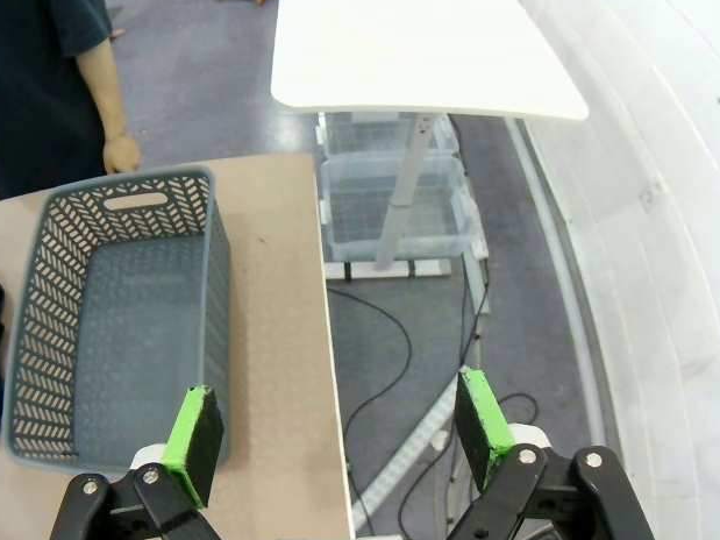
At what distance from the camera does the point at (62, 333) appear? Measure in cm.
40.9 cm
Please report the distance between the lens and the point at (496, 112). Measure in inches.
26.3 in
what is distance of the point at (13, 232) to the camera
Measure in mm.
502 mm
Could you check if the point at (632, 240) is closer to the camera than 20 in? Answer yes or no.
no
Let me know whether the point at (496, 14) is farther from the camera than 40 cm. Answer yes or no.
yes
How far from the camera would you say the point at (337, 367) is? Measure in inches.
52.4 in
